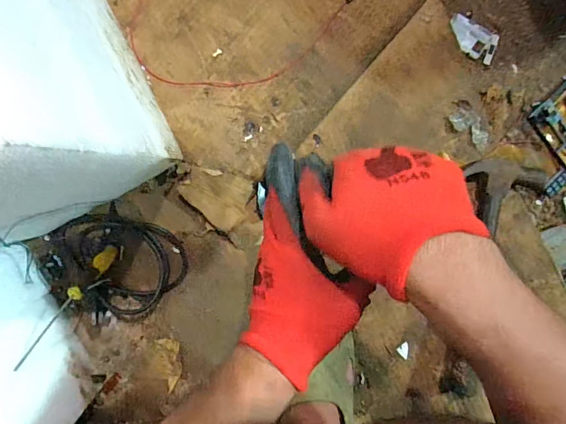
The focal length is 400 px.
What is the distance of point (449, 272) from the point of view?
22.9 centimetres

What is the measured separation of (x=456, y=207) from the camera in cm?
25.8

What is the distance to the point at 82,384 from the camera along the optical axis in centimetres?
48.7

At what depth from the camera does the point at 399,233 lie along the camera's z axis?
24.2cm

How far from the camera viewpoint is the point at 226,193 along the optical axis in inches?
20.22

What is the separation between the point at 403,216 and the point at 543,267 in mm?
388

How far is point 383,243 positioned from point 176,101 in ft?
1.208

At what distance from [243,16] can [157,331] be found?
42.3 centimetres

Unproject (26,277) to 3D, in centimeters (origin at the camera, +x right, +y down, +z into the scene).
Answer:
(-32.2, 8.3, 48.6)

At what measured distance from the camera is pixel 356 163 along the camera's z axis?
0.902 feet

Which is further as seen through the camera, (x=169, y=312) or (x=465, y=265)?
(x=169, y=312)

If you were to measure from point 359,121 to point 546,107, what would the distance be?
25.2cm

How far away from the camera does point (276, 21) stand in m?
0.516

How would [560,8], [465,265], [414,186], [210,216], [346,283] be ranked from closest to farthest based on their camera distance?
[465,265] → [414,186] → [346,283] → [210,216] → [560,8]

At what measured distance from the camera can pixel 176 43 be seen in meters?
0.516

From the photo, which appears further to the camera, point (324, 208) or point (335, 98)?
point (335, 98)

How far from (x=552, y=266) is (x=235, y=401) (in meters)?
0.457

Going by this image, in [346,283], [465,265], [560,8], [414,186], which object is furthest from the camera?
[560,8]

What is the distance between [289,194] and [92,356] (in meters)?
0.408

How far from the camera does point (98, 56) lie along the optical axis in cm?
39.2

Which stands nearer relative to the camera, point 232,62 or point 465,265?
point 465,265

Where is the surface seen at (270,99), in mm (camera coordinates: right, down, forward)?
(-17, -144, 520)

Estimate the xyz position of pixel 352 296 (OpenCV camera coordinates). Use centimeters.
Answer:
(5.2, 6.4, 30.1)
